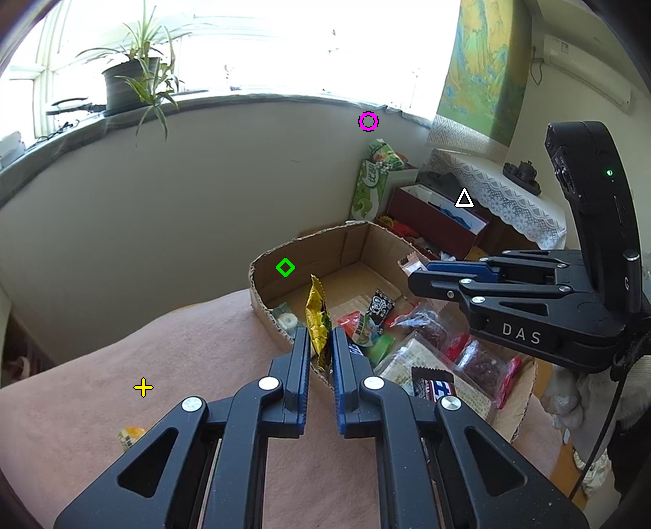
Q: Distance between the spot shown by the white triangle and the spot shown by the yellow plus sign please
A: 1128 mm
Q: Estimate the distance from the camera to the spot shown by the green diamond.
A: 252 mm
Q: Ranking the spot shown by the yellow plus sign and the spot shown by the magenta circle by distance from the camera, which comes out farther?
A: The spot shown by the magenta circle
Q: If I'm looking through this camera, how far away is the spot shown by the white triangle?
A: 891 mm
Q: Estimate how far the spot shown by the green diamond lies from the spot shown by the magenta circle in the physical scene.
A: 659 mm
